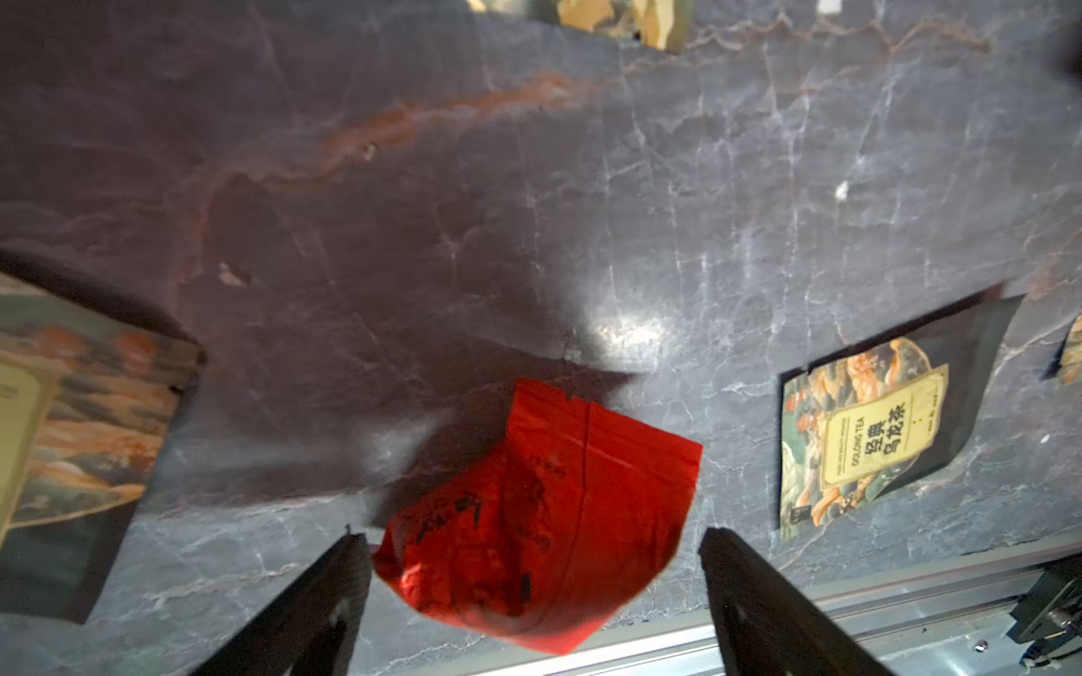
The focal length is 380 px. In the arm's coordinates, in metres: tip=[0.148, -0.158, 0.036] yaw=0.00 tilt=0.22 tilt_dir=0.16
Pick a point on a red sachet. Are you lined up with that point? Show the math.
Red sachet: pixel (520, 555)
Going straight down, the gripper lands at: (537, 550)
Gap right in the picture ≈ -0.006 m
Gap up in the picture ≈ 0.011 m
Picture right, in the arm's axes = (cos(yaw), sin(yaw)) = (cos(0.00), sin(0.00)) = (1.000, 0.000)
Picture up, in the arm's axes = (-sin(yaw), cos(yaw)) = (0.000, 1.000)
Move = gap right × picture right + gap up × picture up = -0.006 × (1.000, 0.000) + 0.011 × (0.000, 1.000) = (-0.006, 0.011) m
Target = tip + move = (0.148, -0.158) + (-0.006, 0.011) = (0.142, -0.147) m
Length of the move = √((-0.006)² + 0.011²) = 0.013 m
Lined up (within 0.02 m)? 0.013 < 0.02, so yes
